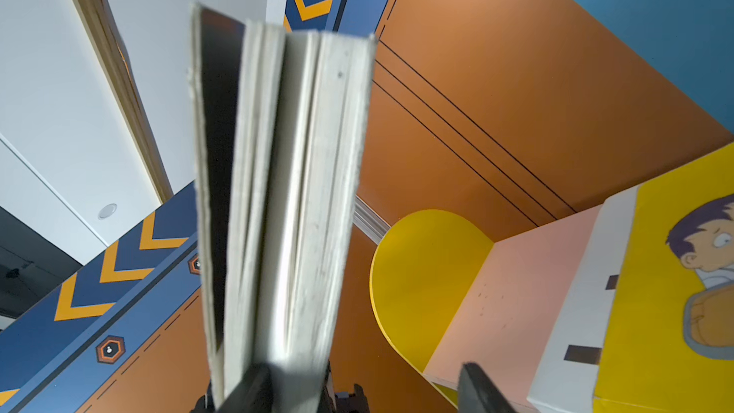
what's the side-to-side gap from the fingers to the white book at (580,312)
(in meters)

0.145 m right

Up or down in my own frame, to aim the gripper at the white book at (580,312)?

down

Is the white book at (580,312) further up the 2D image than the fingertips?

yes

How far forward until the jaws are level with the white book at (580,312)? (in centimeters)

10.0 cm

